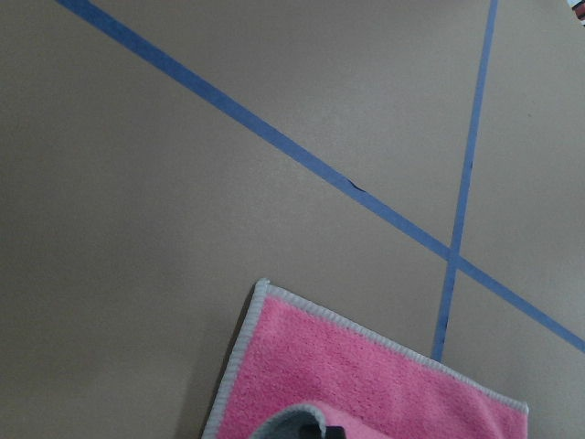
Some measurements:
Quick one: depth of the surface at 569,361? Answer in inches. Round it. 14 inches
Quick one: depth of the surface at 430,217? Answer in inches. Round it. 12 inches
Quick one: depth of the surface at 482,351? Answer in inches. Round it. 12 inches
Quick one: depth of the surface at 200,381? Answer in inches. Round it. 8 inches
Quick one: depth of the surface at 163,68? Answer in inches. Round it. 8 inches
Quick one: depth of the surface at 184,278? Answer in inches. Round it. 8 inches
